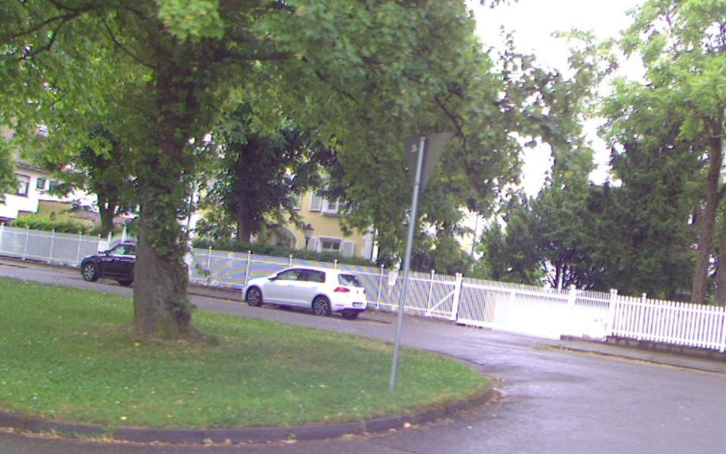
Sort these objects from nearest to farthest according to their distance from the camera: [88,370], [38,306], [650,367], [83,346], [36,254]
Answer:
[88,370] → [83,346] → [38,306] → [650,367] → [36,254]

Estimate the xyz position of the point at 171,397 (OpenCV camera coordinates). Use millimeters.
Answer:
(-1939, 1677, 7846)

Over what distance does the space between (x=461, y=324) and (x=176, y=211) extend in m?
16.8

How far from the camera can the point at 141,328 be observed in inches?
437

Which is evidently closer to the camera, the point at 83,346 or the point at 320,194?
the point at 83,346

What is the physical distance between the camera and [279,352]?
1147 cm

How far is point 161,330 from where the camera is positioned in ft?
36.1

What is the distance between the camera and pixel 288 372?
984 centimetres

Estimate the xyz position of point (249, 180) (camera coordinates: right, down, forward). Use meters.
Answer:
(-4.85, -1.86, 33.86)

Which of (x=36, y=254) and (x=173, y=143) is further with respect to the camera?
(x=36, y=254)

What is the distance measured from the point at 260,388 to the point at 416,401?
5.91 feet

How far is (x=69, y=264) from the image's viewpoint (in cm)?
3739

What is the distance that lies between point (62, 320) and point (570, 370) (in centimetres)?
893

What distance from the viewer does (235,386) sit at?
8792mm

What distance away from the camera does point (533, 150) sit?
351 inches

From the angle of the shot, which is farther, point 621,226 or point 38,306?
point 621,226

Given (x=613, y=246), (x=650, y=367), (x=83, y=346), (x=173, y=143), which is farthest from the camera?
(x=613, y=246)

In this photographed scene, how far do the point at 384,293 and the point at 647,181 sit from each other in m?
10.7

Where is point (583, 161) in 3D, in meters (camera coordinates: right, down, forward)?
(2.70, -0.77, 9.35)

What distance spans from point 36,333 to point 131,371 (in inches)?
105

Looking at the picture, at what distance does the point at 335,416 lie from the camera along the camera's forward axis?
771 centimetres

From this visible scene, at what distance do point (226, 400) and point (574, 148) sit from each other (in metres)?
4.89

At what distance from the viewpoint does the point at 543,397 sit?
35.8 ft
